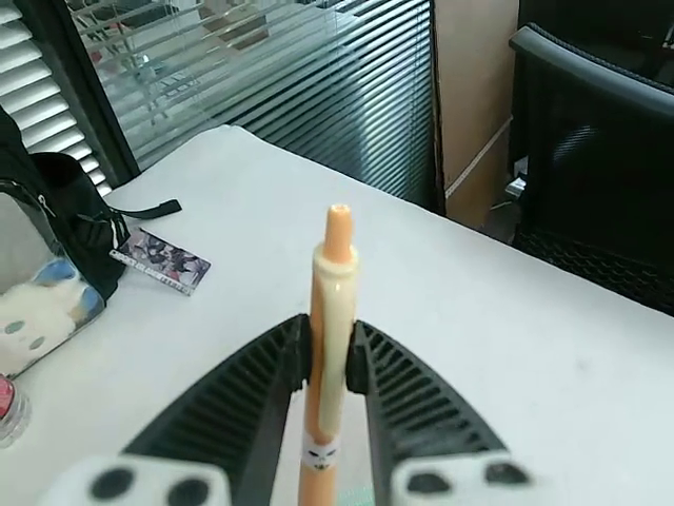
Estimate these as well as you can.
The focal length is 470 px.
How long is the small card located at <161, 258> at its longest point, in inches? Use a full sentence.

The longest side of the small card located at <161, 258> is approximately 3.6 in.

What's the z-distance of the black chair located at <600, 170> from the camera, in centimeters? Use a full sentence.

The estimated depth of the black chair located at <600, 170> from the camera is 56.1 cm.

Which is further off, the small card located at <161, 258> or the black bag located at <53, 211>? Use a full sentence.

Of the two, the small card located at <161, 258> and the black bag located at <53, 211>, the farther is the small card.

